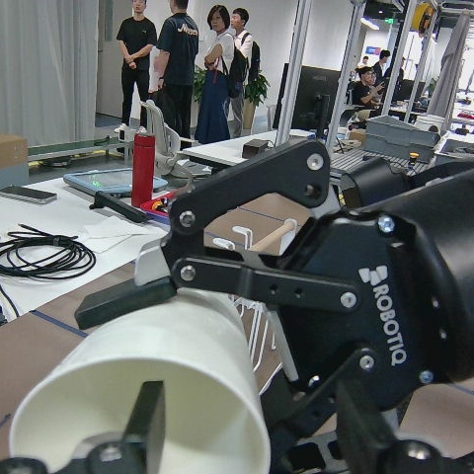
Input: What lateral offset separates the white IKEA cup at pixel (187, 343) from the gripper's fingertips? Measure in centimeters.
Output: 2.2 to the left
